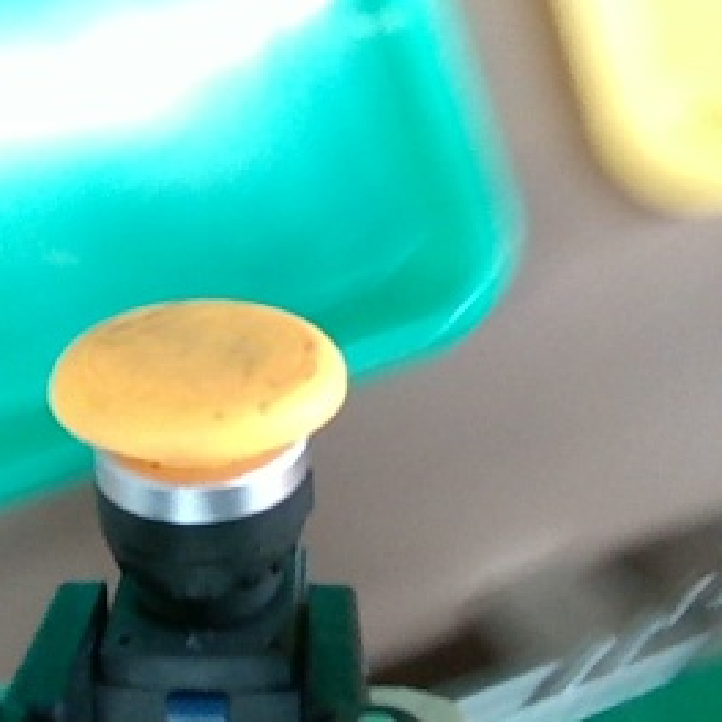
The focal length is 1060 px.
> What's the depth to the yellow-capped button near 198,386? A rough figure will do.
About 13 centimeters from the camera.
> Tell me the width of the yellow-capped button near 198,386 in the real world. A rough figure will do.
Probably around 4 centimeters.
